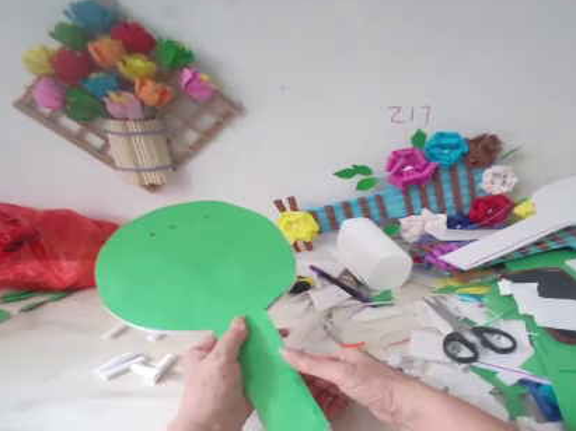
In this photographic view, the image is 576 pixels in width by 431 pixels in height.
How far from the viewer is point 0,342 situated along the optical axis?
532mm

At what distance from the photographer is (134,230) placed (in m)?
0.48

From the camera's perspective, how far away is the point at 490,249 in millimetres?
577

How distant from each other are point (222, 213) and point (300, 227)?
277 mm

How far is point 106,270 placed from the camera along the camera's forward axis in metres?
0.43

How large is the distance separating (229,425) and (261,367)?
6.6cm

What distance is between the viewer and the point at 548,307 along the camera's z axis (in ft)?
1.44

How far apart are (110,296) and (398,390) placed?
284 mm

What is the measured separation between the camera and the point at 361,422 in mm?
318

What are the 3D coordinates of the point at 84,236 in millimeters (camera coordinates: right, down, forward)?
(-299, 46, 689)

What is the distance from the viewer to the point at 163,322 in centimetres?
38.3

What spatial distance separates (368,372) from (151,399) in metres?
0.23

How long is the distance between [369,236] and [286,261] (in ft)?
0.90

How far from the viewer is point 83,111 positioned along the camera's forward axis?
693mm

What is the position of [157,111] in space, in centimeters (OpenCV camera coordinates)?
(-18.0, -18.1, 71.6)

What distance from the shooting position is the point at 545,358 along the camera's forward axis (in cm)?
36.9

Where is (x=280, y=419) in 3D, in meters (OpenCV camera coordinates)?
(-0.007, 0.201, 0.294)
